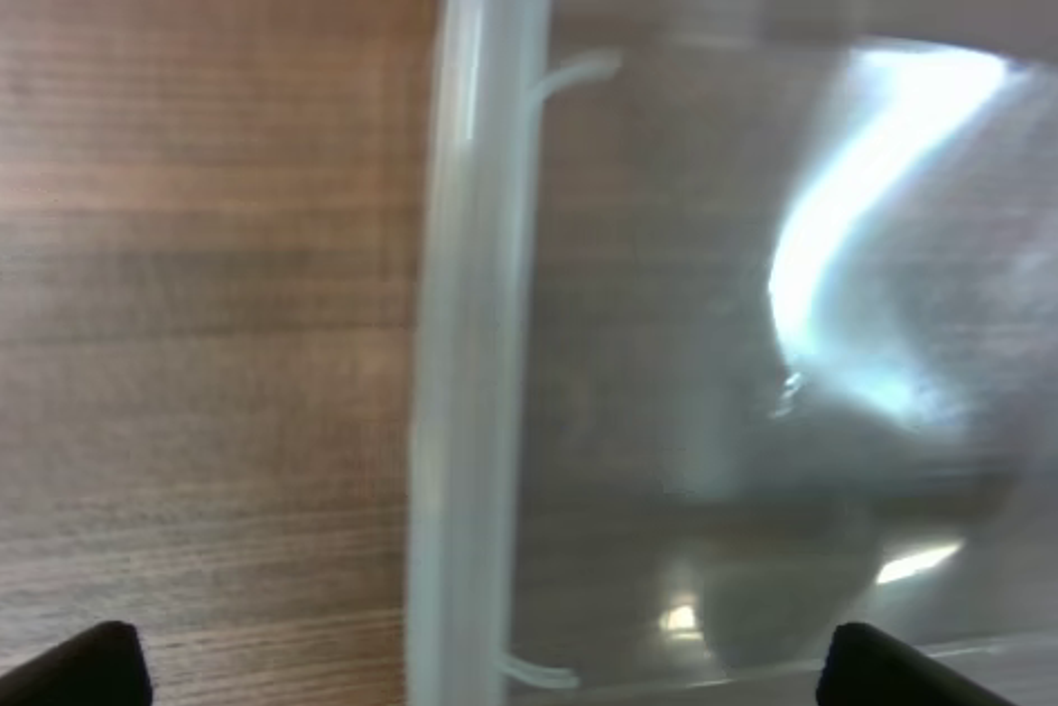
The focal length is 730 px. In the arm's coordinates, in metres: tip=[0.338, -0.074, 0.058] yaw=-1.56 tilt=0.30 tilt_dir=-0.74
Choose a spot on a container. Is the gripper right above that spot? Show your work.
Container: at (810, 377)
Going straight down, the gripper lands at: (420, 477)
Offset right in the picture ≈ 0.097 m
Offset up in the picture ≈ 0.019 m
Picture right, in the arm's axes = (cos(yaw), sin(yaw)) = (cos(-1.56), sin(-1.56)) = (0.011, -1.000)
Picture up, in the arm's axes = (-sin(yaw), cos(yaw)) = (1.000, 0.011)
Move = offset right × picture right + offset up × picture up = 0.097 × (0.011, -1.000) + 0.019 × (1.000, 0.011) = (0.020, -0.097) m
New position = tip + move = (0.338, -0.074) + (0.020, -0.097) = (0.358, -0.171) m
Distance to move = √(0.020² + (-0.097)²) = 0.099 m
Lined up (within 0.02 m)? 0.099 ≥ 0.02, so no
